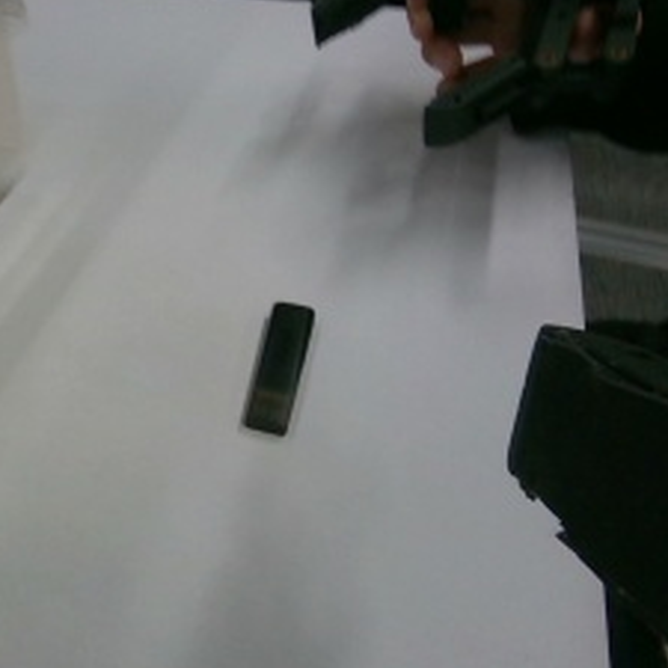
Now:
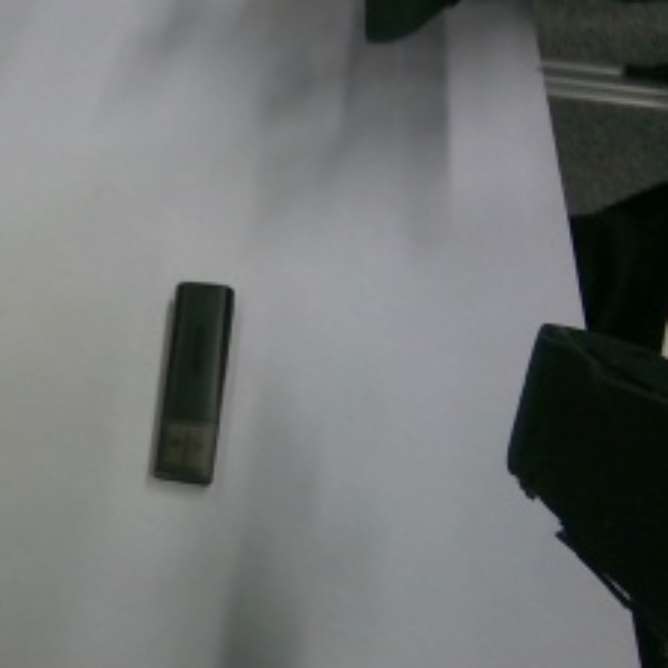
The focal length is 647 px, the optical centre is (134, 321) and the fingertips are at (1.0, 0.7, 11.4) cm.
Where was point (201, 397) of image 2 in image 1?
[284, 376]
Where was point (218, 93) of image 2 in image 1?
[314, 185]
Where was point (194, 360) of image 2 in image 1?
[281, 351]
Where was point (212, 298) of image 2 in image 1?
[298, 314]
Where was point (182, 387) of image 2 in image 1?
[271, 368]
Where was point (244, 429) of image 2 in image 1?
[313, 406]
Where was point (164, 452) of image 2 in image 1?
[254, 408]
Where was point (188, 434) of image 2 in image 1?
[272, 398]
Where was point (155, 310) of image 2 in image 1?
[255, 320]
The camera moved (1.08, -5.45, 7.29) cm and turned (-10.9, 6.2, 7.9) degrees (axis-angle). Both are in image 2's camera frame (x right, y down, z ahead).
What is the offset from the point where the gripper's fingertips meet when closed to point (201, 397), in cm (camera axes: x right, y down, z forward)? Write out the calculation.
Same point in image 1: (284, 376)
Lens distortion: small
With the camera's turn undone = (284, 376) rotated by (10.9, -6.2, -7.9) degrees = (210, 237)
Disparity in y = 237 - 397 = -160 px
Pixels from centre = 237 - 321 = -84 px
Depth = (focal length · move down - pixels from centre · move ahead) / disparity = (647 · (-5.45) - (-84) · 7.29) / (-160) = (-3526.15 - (-612.36)) / (-160) = -2913.79 / (-160) = 18.2 cm
Right of the camera = (x - centre x) · depth / focal length = (201 - 134) · 18.2 / 647 = 1.9 cm
Down from the camera = (y - centre y) · depth / focal length = (397 - 321) · 18.2 / 647 = 2.1 cm
Offset = (right, down, depth) - fingertips = (1.9, 2.1, 18.2) - (1.0, 0.7, 11.4) = (0.9, 1.4, 6.8) cm
Between the fingers? no
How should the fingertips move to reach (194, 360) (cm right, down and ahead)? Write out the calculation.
Same point in image 1: (281, 351)
Lens distortion: small
With the camera's turn undone = (281, 351) rotated by (10.9, -6.2, -7.9) degrees = (204, 212)
Disparity in y = 212 - 360 = -148 px
Pixels from centre = 212 - 321 = -109 px
Depth = (focal length · move down - pixels from centre · move ahead) / disparity = (647 · (-5.45) - (-109) · 7.29) / (-148) = (-3526.15 - (-794.61)) / (-148) = -2731.54 / (-148) = 18.5 cm
Right of the camera = (x - centre x) · depth / focal length = (194 - 134) · 18.5 / 647 = 1.7 cm
Down from the camera = (y - centre y) · depth / focal length = (360 - 321) · 18.5 / 647 = 1.1 cm
Offset = (right, down, depth) - fingertips = (1.7, 1.1, 18.5) - (1.0, 0.7, 11.4) = (0.7, 0.4, 7.1) cm
Between the fingers? no
